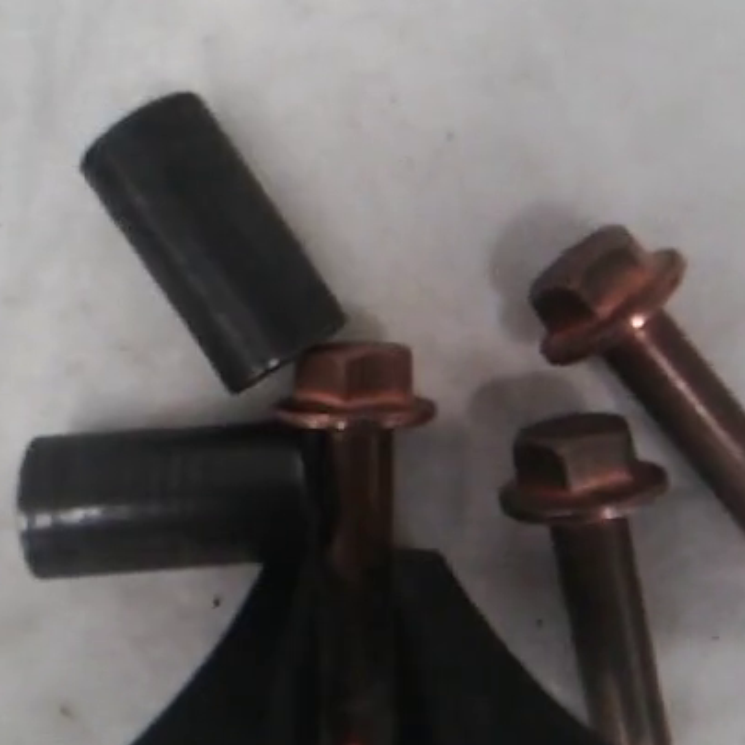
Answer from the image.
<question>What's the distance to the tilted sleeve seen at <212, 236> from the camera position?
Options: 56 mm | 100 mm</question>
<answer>100 mm</answer>
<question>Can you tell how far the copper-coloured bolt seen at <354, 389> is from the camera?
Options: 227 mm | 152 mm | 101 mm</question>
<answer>101 mm</answer>
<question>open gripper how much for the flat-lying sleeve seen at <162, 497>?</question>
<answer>16 mm.</answer>
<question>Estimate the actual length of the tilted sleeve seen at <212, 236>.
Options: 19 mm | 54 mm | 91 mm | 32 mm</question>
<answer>32 mm</answer>
